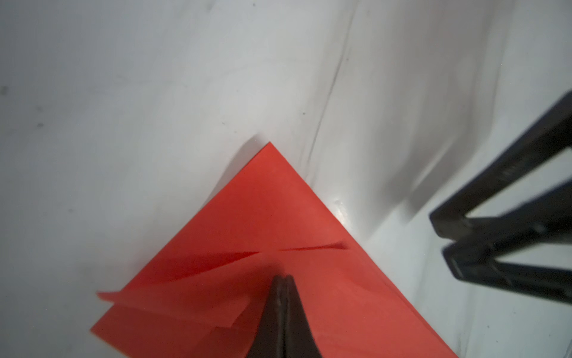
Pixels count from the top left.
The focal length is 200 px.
How big is the depth gap between point <317, 249> and point <77, 147>?
=> 2.6 centimetres
Could you tell me how far apart point <466, 274> and point <77, 147> really are?
=> 16.2 centimetres
Say the depth of point <196, 318>.
=> 8.5 centimetres
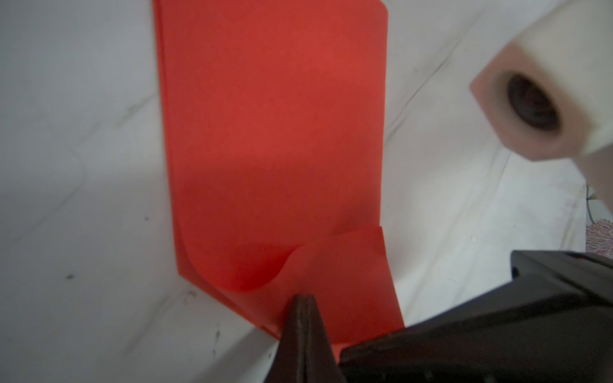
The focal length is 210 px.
How big is the depth gap between point <289, 125> and point <132, 113>?
=> 2.8 centimetres
Could you tell me how far apart point <205, 268> and point <555, 119> really are?
=> 11.2 centimetres
Say the depth of point <555, 119>.
=> 5.5 centimetres
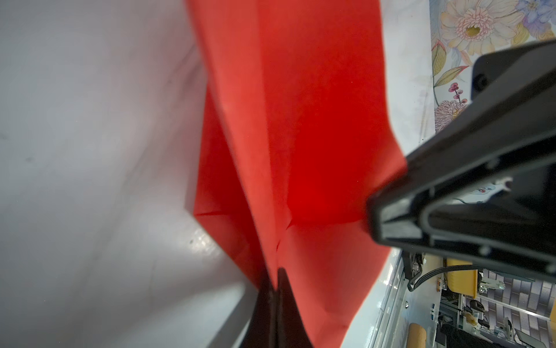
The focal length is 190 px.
How big is the depth gap between point <435, 86> and point <131, 325>?
=> 43.9 centimetres
Could you tell me how far apart point <152, 89> and point <506, 75> really are?
=> 11.4 centimetres
Say the depth of point <149, 312>.
=> 6.2 centimetres
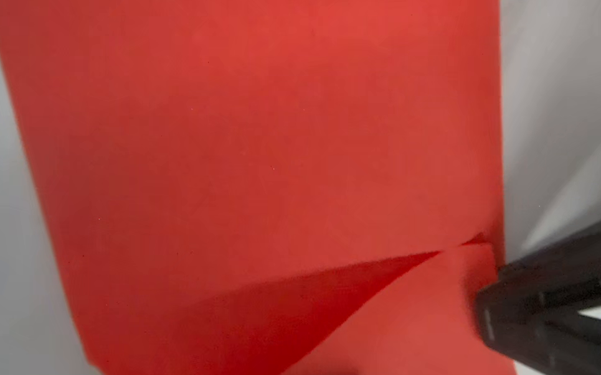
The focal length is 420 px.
Could you tell me how far apart point <51, 145> and point <192, 124> really are?
=> 2.4 centimetres
Say the depth of point <51, 145>.
=> 8.3 centimetres
